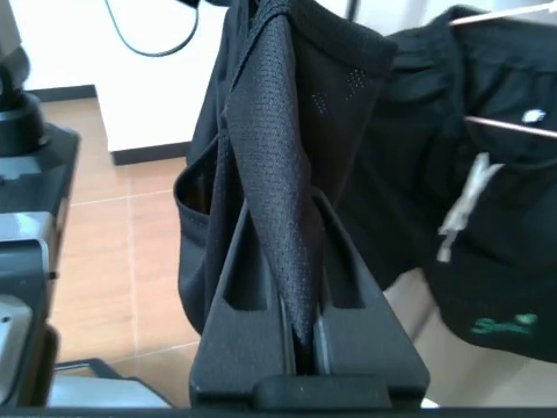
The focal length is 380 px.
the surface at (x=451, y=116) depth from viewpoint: 46.0cm.
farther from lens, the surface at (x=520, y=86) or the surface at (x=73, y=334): The surface at (x=73, y=334).
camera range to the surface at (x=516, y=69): 44.5cm.
